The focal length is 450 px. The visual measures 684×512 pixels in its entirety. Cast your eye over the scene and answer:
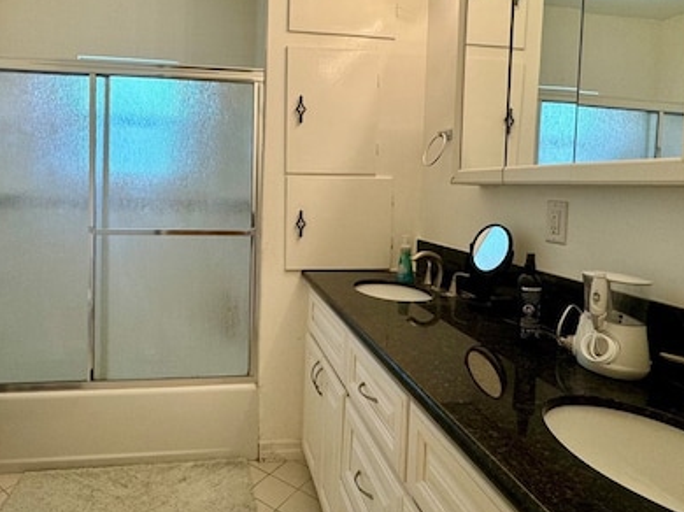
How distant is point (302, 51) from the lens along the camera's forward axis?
6.46 ft

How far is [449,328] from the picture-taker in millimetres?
1392

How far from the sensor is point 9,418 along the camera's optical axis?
6.20 feet

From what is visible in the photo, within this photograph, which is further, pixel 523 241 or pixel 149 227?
pixel 149 227

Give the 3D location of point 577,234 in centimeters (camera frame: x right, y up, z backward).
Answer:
(62, 8, -135)

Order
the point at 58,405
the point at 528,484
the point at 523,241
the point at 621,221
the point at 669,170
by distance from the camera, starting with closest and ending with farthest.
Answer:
1. the point at 528,484
2. the point at 669,170
3. the point at 621,221
4. the point at 523,241
5. the point at 58,405

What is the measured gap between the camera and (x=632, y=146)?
1104mm

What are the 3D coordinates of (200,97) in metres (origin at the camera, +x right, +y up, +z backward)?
(-0.68, 0.76, -1.99)

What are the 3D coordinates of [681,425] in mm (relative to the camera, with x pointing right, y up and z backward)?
(568, -279, -927)

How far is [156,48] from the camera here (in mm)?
2496

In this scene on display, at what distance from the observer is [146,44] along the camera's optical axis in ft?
8.08

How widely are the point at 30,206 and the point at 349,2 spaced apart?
175 centimetres

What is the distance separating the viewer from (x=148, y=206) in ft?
6.62

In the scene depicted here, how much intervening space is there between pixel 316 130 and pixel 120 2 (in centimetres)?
154

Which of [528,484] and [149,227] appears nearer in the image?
[528,484]

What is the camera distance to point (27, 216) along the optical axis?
1865mm

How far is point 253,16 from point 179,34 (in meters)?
0.48

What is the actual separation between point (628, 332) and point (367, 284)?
1060mm

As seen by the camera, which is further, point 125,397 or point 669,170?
point 125,397

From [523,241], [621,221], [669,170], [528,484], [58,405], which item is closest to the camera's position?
[528,484]

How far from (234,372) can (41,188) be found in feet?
4.13

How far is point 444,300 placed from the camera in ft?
5.74

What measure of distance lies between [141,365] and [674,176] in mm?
2079
